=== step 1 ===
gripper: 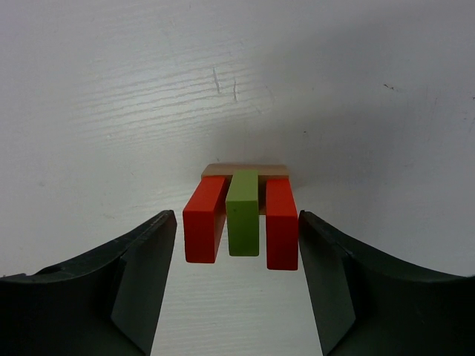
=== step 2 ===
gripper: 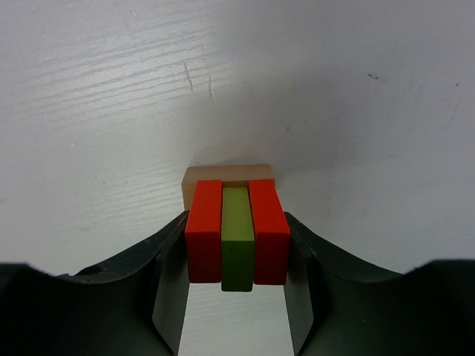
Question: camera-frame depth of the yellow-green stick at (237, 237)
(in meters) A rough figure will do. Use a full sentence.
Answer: From the viewpoint of this photo, the yellow-green stick at (237, 237) is 0.11 m away.

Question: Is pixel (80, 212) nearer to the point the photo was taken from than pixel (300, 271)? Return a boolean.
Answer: False

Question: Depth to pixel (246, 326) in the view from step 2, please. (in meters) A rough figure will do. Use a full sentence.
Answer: The z-distance from the camera to pixel (246, 326) in the view from step 2 is 0.23 m.

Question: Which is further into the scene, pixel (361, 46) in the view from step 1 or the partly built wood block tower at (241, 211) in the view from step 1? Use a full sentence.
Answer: Of pixel (361, 46) in the view from step 1 and the partly built wood block tower at (241, 211) in the view from step 1, the one farther from the camera is pixel (361, 46) in the view from step 1.

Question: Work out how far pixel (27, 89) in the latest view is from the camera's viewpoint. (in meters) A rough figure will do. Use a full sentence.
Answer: The distance from the camera to pixel (27, 89) in the latest view is 0.16 m.

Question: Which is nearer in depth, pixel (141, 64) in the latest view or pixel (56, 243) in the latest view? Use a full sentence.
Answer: Between pixel (56, 243) in the latest view and pixel (141, 64) in the latest view, the nearer to the camera turns out to be pixel (141, 64) in the latest view.

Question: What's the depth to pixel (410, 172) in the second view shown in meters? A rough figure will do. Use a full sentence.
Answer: Along the camera's viewing axis, pixel (410, 172) in the second view shown is 0.18 m out.

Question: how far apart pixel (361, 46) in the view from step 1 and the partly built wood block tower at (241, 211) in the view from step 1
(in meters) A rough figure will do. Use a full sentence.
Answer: The 3D distance between pixel (361, 46) in the view from step 1 and the partly built wood block tower at (241, 211) in the view from step 1 comes to 0.12 m.

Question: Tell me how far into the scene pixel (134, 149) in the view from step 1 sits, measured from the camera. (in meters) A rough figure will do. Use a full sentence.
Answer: The camera is separated from pixel (134, 149) in the view from step 1 by 0.19 m.

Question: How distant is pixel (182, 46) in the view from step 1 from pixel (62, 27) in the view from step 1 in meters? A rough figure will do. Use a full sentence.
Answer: The direct distance between pixel (62, 27) in the view from step 1 and pixel (182, 46) in the view from step 1 works out to 0.07 m.

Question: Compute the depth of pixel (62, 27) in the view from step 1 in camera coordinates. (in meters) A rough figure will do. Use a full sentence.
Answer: Relative to the camera, pixel (62, 27) in the view from step 1 sits at a depth of 0.17 m.

